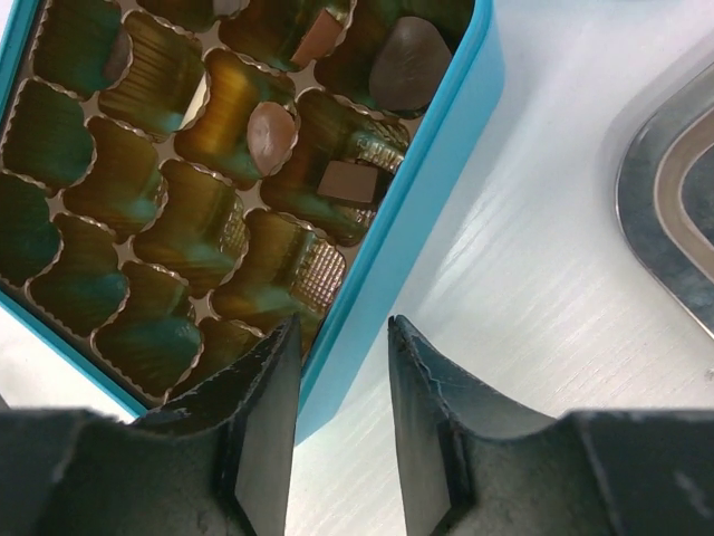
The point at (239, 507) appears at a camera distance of six centimetres.
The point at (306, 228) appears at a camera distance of seventeen centimetres.
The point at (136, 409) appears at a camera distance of seventeen centimetres.
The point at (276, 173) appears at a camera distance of seventeen centimetres.
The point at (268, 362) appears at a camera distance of ten centimetres.
